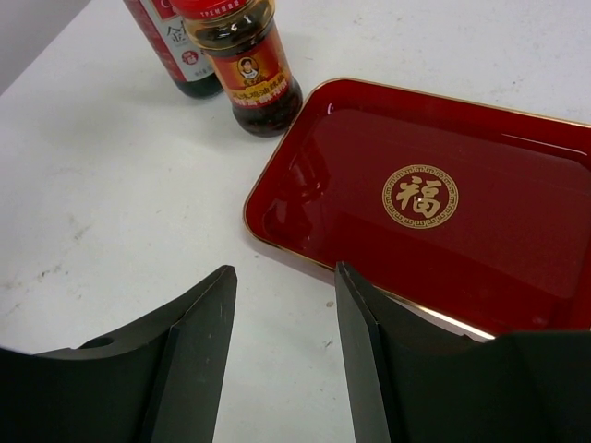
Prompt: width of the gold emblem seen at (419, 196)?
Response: 5.5 cm

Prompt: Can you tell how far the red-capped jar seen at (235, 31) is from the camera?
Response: 24.0 cm

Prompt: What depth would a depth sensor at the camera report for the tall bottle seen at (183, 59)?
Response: 32.9 cm

